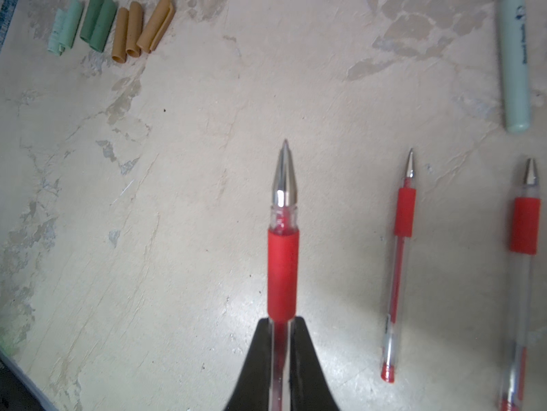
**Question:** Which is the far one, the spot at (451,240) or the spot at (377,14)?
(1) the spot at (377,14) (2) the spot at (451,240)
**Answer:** 1

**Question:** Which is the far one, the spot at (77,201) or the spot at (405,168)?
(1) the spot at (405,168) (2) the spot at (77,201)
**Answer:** 2

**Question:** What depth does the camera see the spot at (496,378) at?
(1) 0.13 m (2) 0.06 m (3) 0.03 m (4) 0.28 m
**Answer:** 1

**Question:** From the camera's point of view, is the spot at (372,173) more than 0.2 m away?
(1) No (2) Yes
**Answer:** 1

